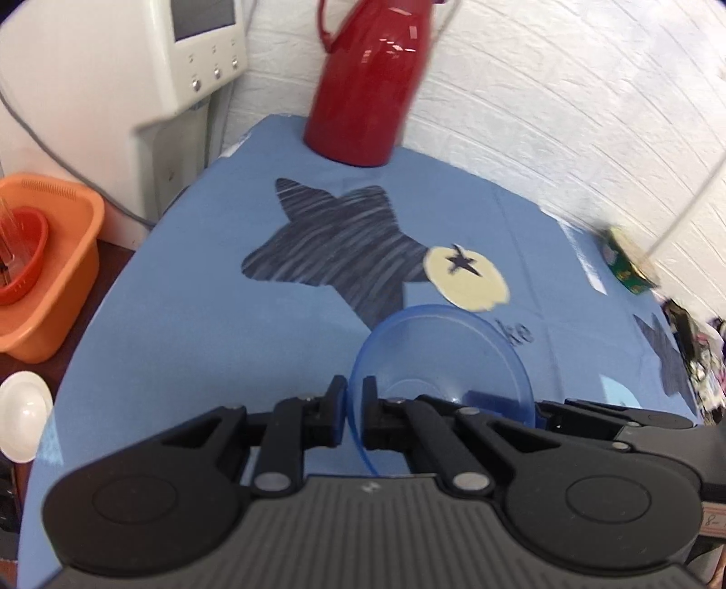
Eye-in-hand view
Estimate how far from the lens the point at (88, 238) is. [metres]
Roughly 0.296 m from the viewpoint.
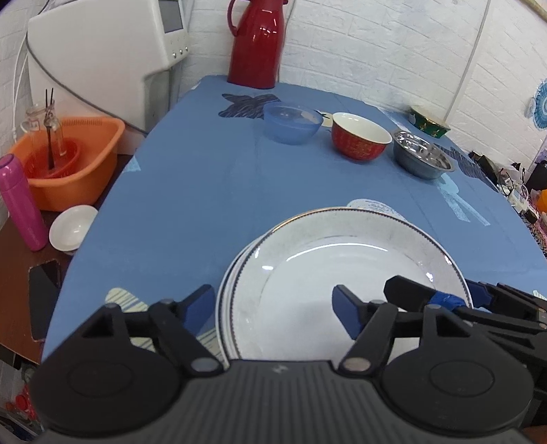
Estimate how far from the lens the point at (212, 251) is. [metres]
Roughly 0.226 m from the viewpoint.
